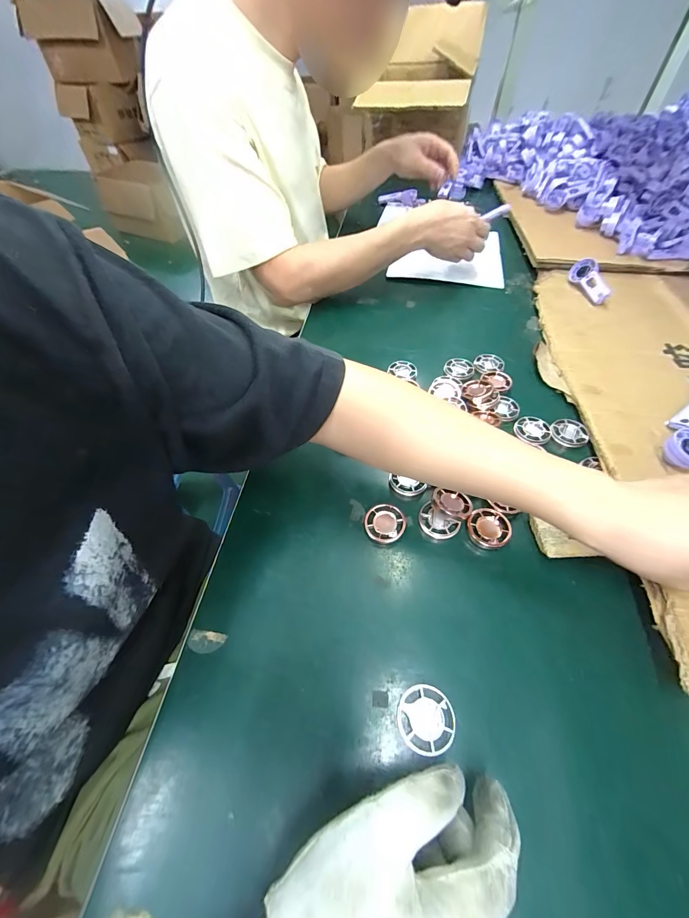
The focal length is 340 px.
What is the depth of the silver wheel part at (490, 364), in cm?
47.4
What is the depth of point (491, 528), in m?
0.323
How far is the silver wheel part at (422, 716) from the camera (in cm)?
24.3
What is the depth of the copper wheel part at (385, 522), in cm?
33.3
